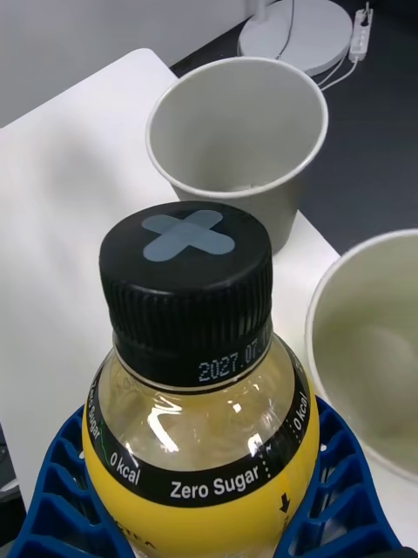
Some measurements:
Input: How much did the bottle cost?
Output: Can't tell from the photo
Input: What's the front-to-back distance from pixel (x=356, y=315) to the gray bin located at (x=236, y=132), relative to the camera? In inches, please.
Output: 2.8 inches
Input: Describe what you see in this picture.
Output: A bottle with a black cap and a yellow and black label is held between blue gripper fingers above a white table, with two pale round containers nearby.
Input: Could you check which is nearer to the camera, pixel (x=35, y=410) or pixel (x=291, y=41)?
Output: pixel (x=35, y=410)
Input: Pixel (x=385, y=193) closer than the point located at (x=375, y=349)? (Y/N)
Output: N
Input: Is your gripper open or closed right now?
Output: Closed around a bottle
